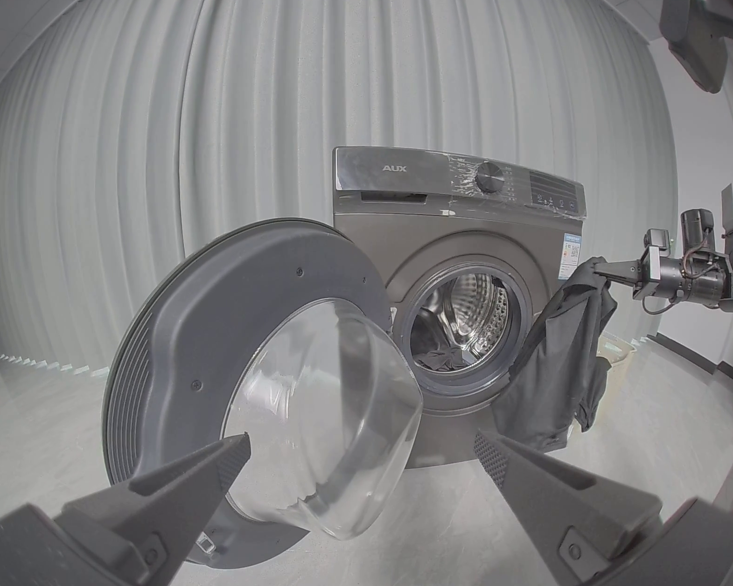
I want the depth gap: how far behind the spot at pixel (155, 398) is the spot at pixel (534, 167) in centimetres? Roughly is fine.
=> About 86 cm.
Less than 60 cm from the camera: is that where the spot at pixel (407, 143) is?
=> No.
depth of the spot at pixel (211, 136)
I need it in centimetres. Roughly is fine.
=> About 77 cm.
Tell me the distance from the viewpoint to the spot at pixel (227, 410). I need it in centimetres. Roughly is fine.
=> About 16 cm.
